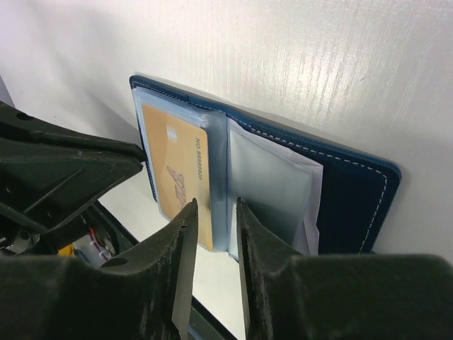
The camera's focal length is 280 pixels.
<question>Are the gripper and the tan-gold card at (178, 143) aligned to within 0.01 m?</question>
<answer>No</answer>
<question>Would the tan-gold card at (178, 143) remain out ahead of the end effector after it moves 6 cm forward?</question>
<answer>No</answer>
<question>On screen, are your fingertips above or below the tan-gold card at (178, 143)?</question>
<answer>Below</answer>
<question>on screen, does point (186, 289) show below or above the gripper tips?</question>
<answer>Below</answer>
